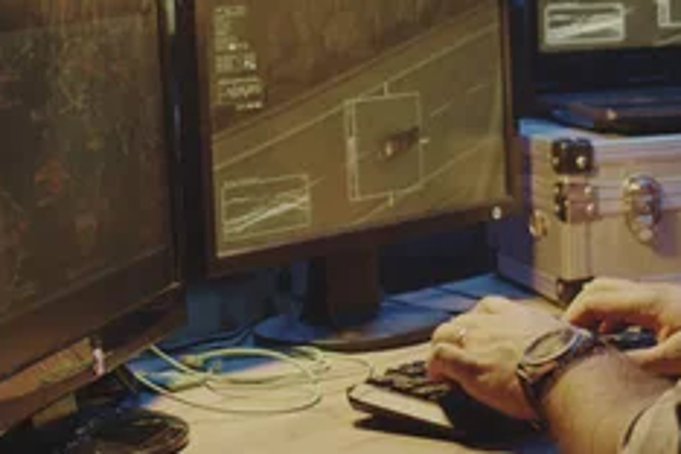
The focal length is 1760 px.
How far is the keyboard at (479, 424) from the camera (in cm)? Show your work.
Edges: (347, 389), (654, 344)
True size ≈ 30.6 cm
Size in the image = sqrt((654 - 347)^2 + (389 - 344)^2) = 310 px
Distance = focal length * true size / size in the image = 1760 * 30.6 / 310 = 173.7 cm
